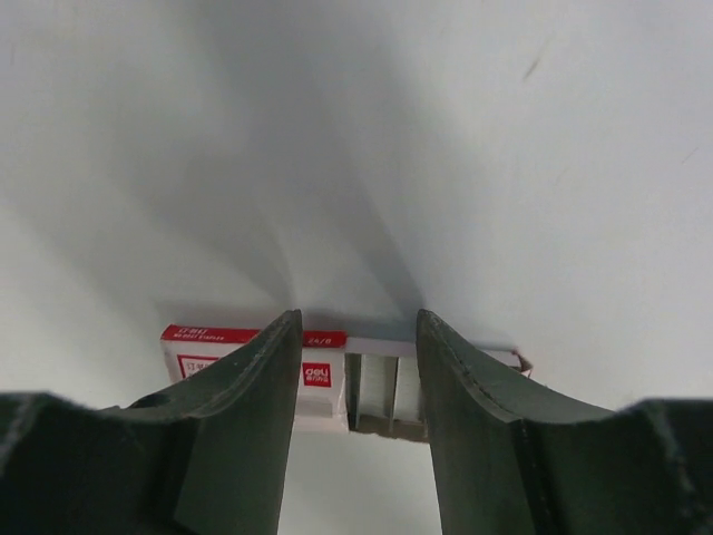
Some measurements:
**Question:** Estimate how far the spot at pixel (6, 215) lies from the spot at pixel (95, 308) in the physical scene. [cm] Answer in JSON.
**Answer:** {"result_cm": 4.5}

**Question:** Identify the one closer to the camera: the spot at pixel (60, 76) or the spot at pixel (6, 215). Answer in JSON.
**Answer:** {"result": "spot at pixel (60, 76)"}

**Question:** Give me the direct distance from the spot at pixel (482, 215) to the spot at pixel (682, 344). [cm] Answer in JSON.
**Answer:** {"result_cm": 8.0}

